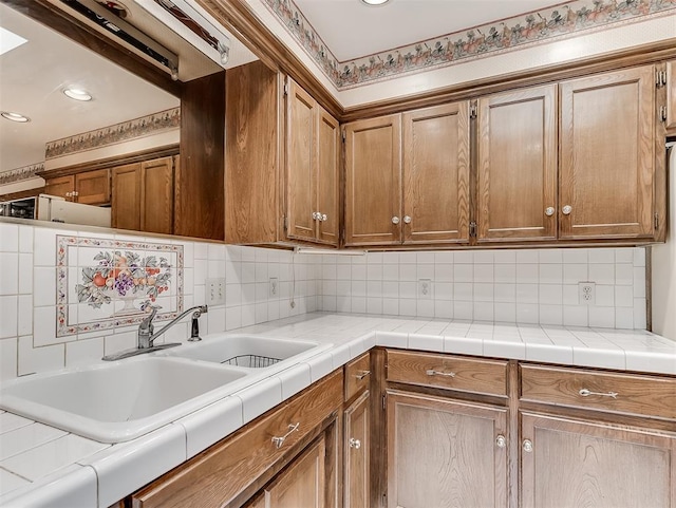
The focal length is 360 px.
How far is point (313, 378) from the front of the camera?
1.14 m

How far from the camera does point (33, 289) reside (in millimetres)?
1004

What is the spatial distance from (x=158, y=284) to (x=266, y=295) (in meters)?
0.67

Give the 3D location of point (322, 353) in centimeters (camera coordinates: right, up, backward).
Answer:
(-5, -35, -127)

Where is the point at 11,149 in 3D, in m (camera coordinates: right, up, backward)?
(-0.90, 0.29, -1.00)

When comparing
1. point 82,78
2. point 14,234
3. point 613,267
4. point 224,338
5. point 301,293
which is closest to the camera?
point 14,234

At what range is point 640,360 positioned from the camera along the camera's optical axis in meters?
1.30

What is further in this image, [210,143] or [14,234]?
[210,143]

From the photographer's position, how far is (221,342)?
1.49m

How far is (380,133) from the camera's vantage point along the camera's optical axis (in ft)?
6.70

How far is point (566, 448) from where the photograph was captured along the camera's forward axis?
4.55 ft

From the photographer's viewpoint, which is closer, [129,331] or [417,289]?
[129,331]

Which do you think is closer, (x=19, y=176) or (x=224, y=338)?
(x=19, y=176)

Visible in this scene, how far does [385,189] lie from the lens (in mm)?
2020

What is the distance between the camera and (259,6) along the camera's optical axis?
1469mm

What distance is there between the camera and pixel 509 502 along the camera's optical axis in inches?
57.6

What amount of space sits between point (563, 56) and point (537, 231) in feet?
2.76

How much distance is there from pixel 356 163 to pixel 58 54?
138 centimetres

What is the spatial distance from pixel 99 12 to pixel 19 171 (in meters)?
0.58

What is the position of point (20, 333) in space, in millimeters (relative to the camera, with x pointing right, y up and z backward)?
(-847, -211, -970)

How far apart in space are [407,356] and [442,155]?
1027mm

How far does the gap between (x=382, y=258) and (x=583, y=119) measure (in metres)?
1.24

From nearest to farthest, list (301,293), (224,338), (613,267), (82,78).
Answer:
1. (82,78)
2. (224,338)
3. (613,267)
4. (301,293)
